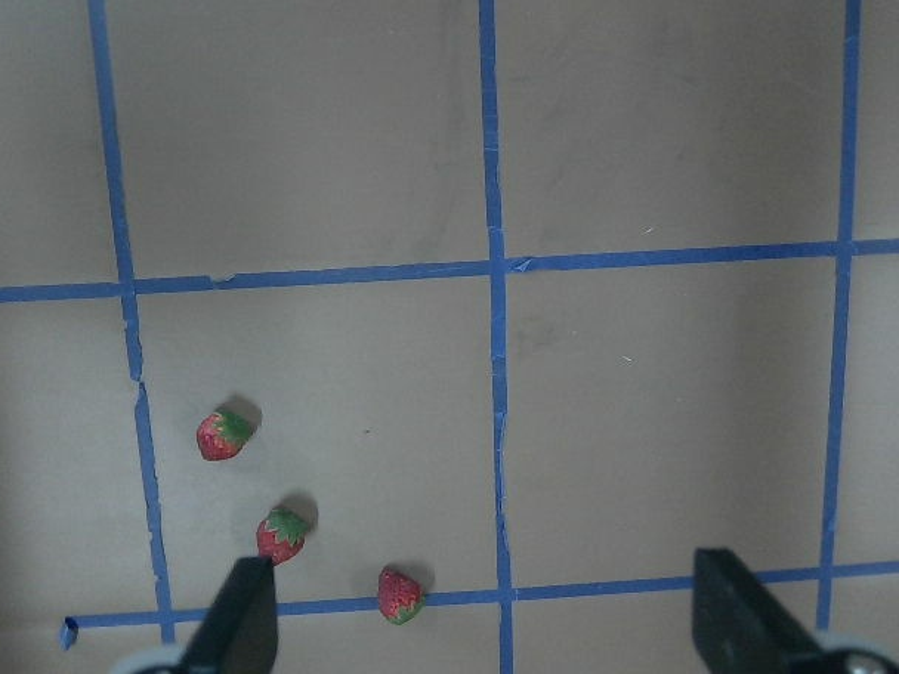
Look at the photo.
- fingertip plane to the red strawberry near x=401, y=596 (mm): 287
- claw alignment to the red strawberry near x=401, y=596 (mm): left by 33, then down by 158
